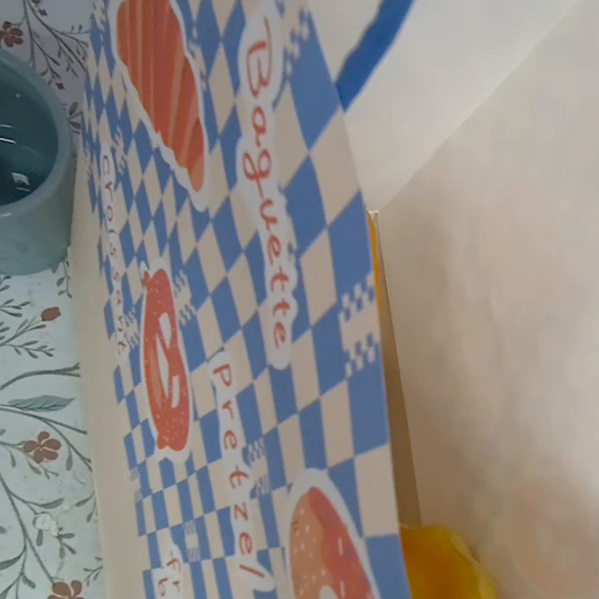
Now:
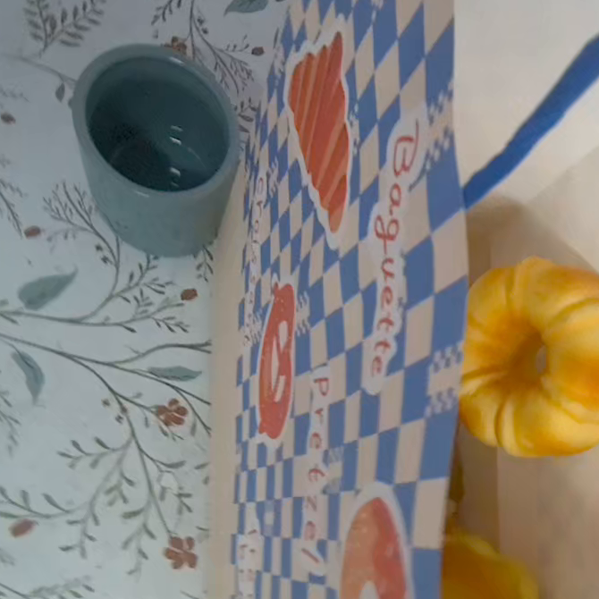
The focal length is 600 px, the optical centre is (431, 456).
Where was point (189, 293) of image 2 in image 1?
[50, 313]
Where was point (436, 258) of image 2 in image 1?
moved
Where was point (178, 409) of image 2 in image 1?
[49, 442]
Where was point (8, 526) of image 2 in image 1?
out of view
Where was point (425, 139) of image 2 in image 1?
moved
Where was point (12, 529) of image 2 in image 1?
out of view
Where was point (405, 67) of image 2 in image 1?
moved
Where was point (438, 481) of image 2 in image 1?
moved
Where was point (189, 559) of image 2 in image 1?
out of view
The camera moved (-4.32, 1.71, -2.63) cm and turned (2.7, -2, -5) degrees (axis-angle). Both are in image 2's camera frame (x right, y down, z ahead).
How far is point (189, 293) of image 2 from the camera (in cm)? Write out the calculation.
Same point in image 1: (50, 313)
Lens distortion: small, but non-square pixels can throw off triangulation
Depth by eye ≈ 36.6 cm
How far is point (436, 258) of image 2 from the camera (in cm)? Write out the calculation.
Same point in image 1: it moved, so can't triangulate
Depth by eye ≈ 11.9 cm
